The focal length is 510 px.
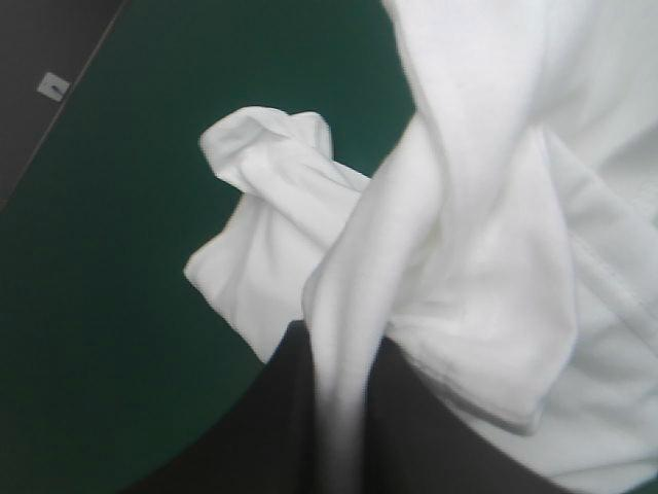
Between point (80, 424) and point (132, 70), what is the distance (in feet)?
1.17

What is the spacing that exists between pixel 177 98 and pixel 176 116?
0.02 meters

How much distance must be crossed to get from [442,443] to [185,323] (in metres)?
0.34

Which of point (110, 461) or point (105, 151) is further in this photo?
point (105, 151)

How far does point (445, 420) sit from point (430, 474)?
16 millimetres

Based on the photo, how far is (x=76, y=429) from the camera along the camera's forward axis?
41.2 centimetres

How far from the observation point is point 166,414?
0.37m

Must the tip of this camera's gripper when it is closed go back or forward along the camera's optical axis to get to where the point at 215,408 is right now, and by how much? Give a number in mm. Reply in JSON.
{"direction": "forward", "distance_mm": 228}

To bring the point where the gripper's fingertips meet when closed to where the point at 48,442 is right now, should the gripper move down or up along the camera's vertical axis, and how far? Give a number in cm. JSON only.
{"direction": "down", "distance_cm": 14.9}

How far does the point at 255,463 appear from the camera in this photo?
0.214ft

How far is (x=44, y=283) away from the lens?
1.656ft

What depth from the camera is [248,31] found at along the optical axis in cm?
46.6

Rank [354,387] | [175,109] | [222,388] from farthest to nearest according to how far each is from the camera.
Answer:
[175,109]
[222,388]
[354,387]

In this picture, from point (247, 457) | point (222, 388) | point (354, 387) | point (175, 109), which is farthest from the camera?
point (175, 109)

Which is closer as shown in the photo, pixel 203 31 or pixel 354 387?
pixel 354 387

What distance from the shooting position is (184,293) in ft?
1.31

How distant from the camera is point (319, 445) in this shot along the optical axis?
103mm

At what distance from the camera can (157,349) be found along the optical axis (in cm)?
39.6

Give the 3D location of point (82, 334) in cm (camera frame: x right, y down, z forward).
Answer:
(-21.5, 9.8, 44.8)

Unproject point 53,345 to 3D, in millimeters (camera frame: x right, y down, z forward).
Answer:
(-249, 111, 465)

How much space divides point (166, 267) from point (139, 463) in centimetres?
14.7

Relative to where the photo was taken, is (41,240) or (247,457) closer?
(247,457)

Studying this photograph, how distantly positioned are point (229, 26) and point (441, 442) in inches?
18.83

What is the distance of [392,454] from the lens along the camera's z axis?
0.223 feet

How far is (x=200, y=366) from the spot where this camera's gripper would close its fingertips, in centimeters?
27.3

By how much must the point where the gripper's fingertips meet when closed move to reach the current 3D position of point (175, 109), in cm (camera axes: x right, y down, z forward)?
(-14.7, -14.1, 36.5)

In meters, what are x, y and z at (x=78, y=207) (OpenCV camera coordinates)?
(-0.253, -0.016, 0.519)
